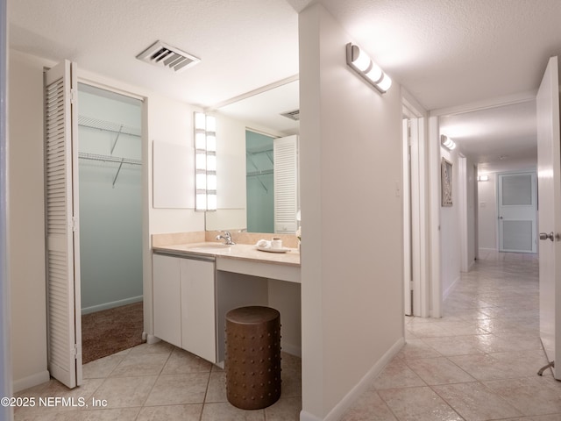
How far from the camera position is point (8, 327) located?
509mm

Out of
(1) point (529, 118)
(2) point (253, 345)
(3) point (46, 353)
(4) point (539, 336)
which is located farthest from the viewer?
(1) point (529, 118)

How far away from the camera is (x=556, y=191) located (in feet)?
6.31

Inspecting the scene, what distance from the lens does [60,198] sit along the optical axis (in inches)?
80.0

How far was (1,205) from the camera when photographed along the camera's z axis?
0.51m

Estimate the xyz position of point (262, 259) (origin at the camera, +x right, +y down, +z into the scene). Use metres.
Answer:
(-0.11, 0.29, 1.86)

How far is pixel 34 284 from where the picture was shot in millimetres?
2090

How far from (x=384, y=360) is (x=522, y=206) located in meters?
7.63

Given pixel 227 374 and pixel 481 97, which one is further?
pixel 481 97

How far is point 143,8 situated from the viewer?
1612mm

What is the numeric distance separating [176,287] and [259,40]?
183cm

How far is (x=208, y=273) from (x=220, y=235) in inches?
30.2

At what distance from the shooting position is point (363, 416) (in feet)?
5.50

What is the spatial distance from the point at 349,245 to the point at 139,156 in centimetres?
316

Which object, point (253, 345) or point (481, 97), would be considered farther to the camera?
point (481, 97)

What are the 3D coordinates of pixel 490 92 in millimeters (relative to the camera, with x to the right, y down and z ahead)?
(1843, -1035, 2764)

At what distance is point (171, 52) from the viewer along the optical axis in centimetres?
204

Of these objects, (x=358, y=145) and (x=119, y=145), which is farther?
(x=119, y=145)

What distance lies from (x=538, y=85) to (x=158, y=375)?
3705 mm

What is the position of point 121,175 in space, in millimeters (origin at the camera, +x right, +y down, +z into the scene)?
(-1891, -412, 3742)

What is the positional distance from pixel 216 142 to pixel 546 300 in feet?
9.77

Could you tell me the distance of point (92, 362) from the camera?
7.61ft

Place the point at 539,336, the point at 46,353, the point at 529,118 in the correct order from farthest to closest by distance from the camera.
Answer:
the point at 529,118
the point at 539,336
the point at 46,353
